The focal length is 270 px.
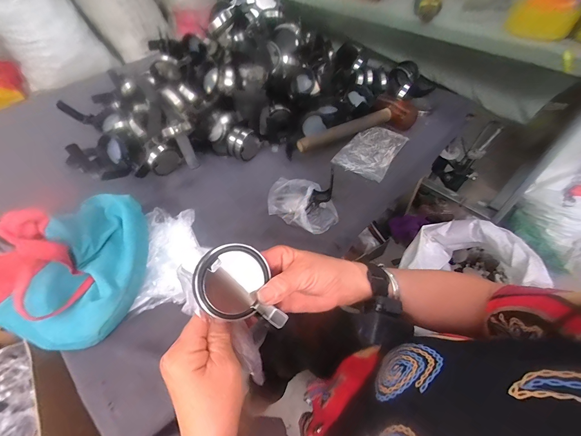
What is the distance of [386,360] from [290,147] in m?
0.436

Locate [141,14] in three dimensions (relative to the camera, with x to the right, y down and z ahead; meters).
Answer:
(-0.947, -1.292, 1.729)

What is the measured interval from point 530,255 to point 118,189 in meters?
0.902

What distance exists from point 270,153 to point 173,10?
2.141m

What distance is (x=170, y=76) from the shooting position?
0.643 meters

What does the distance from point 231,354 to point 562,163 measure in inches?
50.81

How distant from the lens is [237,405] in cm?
22.0

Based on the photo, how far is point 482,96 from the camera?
0.687m

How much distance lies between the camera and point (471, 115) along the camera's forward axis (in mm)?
836

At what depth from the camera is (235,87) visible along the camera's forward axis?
54.4cm

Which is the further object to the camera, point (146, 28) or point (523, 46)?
point (146, 28)

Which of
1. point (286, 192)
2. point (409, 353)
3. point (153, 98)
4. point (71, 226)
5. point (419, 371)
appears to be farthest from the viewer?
point (153, 98)

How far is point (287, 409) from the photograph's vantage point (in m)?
0.745

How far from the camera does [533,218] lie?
3.297ft

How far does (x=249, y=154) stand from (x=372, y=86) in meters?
0.379

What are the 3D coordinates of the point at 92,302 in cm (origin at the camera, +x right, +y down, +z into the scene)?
(-25.0, 10.7, 34.4)

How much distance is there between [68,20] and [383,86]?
6.597 ft

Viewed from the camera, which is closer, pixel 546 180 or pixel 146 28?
pixel 546 180

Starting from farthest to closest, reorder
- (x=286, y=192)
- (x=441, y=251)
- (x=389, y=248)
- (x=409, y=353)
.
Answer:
(x=389, y=248) > (x=441, y=251) > (x=286, y=192) > (x=409, y=353)

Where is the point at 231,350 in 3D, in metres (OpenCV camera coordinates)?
(-0.052, 0.119, 0.244)

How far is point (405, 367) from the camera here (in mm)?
258

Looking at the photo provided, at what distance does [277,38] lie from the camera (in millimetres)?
585

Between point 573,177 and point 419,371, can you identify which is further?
point 573,177
